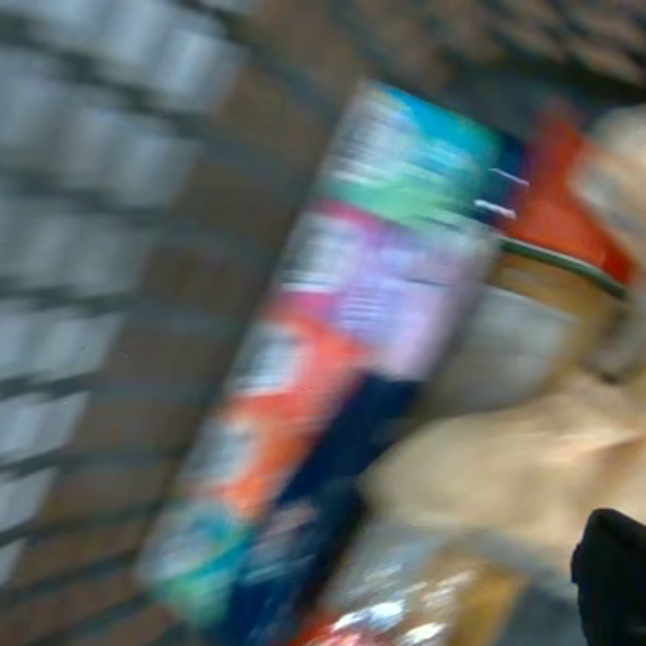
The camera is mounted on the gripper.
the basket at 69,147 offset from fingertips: left 67 millimeters, then up 42 millimeters, then forward 125 millimeters
